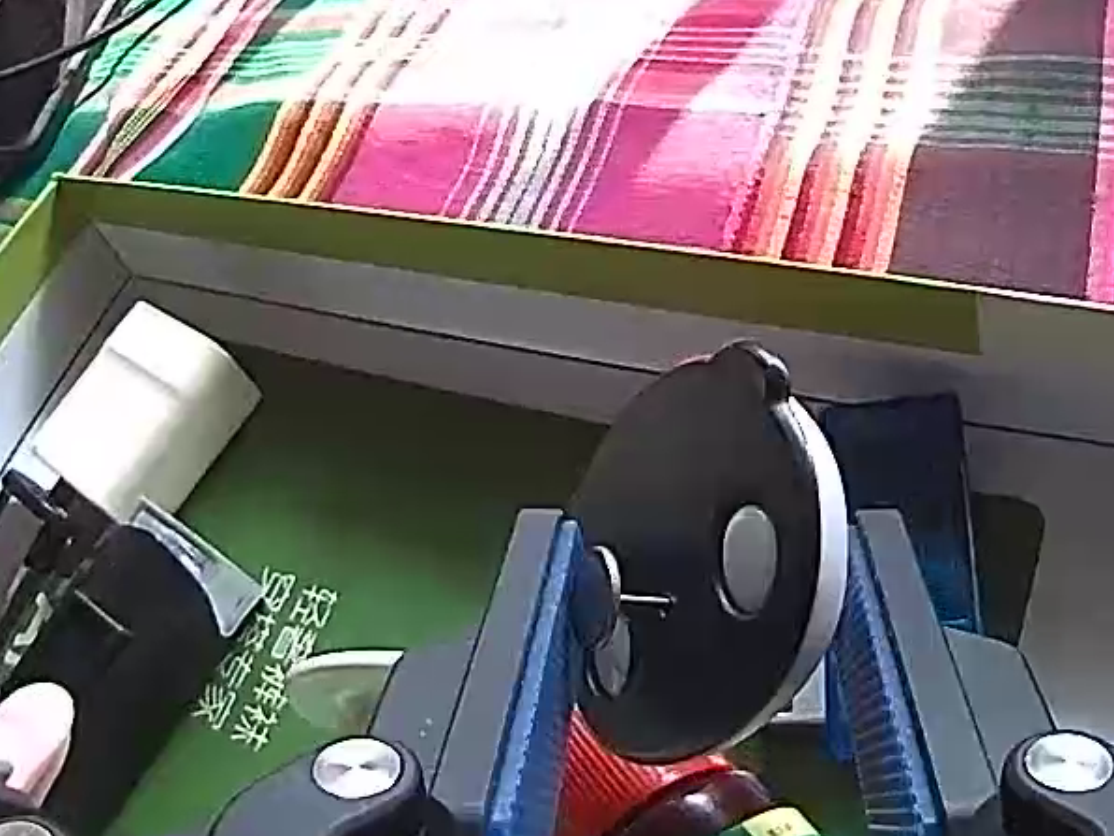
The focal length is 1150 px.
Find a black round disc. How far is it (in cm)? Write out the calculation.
Position in the image: (718, 511)
Edge pixels: (706, 360), (715, 749)
Size in pixels = √((715 - 706)² + (749 - 360)²) = 389 px
True size ≈ 3.9 cm
Distance from the camera = focal length × true size / size in pixels = 1150 × 3.9 / 389 = 11.5 cm
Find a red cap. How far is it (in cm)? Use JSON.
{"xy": [604, 790], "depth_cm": 12.9}
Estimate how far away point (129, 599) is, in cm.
17.1
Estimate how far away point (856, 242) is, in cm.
21.5
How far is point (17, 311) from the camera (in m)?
0.228
